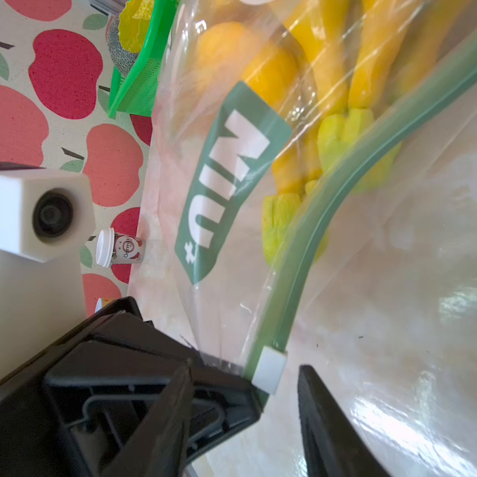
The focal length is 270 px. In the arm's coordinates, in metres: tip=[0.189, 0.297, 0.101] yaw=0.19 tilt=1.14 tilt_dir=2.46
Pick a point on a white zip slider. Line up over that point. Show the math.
White zip slider: pixel (269, 370)
Where the gripper would land: (241, 385)
Offset right in the image: about 0.010 m
Offset up in the image: about 0.006 m
Image right, in the arm's axes = (cos(yaw), sin(yaw)) = (cos(0.19), sin(0.19)) = (0.982, 0.189)
Image up, in the arm's axes = (-sin(yaw), cos(yaw)) = (-0.189, 0.982)
Move = offset right * image right + offset up * image up = 0.010 * (0.982, 0.189) + 0.006 * (-0.189, 0.982) = (0.009, 0.008) m
Goal = tip + move = (0.189, 0.297) + (0.009, 0.008) = (0.198, 0.305) m
Distance to move = sqrt(0.009^2 + 0.008^2) = 0.012 m
Lined up already (within 0.02 m)? 0.012 < 0.02, so yes
